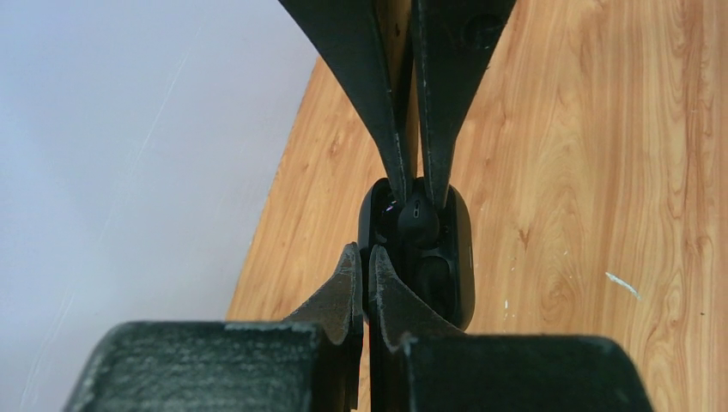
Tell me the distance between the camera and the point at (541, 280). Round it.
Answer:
About 15 inches.
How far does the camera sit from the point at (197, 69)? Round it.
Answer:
About 25 inches.
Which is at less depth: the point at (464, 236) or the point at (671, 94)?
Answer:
The point at (464, 236).
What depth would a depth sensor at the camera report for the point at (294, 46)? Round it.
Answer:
About 31 inches.
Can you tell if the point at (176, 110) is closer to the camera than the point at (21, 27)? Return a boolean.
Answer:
False
